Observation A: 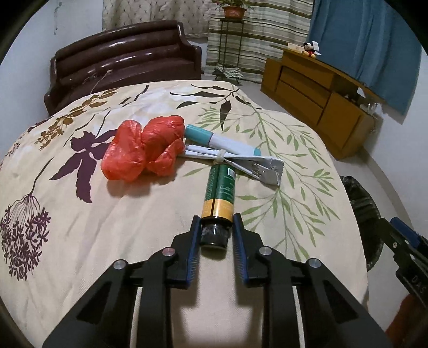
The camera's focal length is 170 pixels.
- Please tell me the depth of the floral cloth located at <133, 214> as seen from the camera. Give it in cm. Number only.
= 12.5
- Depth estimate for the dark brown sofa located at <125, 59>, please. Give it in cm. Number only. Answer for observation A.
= 137.5
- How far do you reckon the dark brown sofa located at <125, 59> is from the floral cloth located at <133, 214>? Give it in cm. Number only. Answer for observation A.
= 222.8
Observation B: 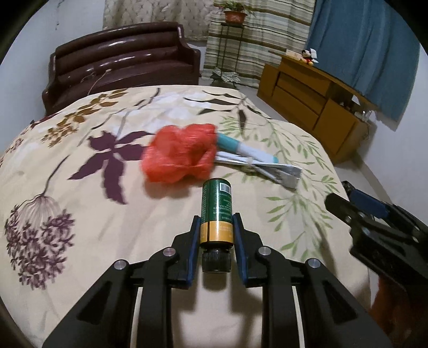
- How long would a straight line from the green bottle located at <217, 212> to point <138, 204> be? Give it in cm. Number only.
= 8.1
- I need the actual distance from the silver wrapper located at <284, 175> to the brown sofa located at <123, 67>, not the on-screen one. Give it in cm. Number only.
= 220.3
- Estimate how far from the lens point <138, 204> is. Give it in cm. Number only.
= 14.2
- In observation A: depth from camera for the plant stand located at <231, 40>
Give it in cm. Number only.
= 157.2
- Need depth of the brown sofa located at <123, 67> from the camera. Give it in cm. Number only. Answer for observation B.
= 140.9
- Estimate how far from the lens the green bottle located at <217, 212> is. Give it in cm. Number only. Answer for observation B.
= 10.9
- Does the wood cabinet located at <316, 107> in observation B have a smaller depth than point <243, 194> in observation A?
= Nope
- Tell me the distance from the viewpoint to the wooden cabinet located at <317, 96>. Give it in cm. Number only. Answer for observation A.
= 110.0
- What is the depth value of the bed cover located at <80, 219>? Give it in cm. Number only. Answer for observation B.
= 11.8
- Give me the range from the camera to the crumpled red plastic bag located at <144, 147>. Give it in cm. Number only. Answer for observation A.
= 12.6
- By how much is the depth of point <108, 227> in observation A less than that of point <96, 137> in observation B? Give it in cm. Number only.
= 8.0
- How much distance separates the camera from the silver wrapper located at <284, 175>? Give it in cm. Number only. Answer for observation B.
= 17.7
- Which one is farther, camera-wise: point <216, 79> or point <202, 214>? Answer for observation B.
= point <216, 79>
